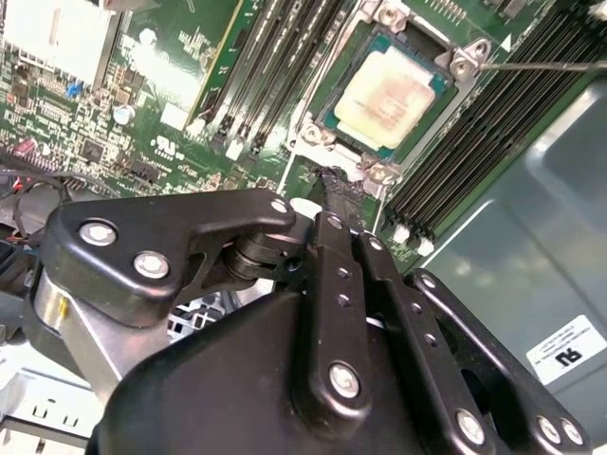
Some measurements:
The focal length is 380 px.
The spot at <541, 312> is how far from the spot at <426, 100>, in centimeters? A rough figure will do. 12 centimetres
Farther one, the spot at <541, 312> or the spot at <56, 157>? The spot at <56, 157>
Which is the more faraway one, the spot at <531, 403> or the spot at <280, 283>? The spot at <280, 283>
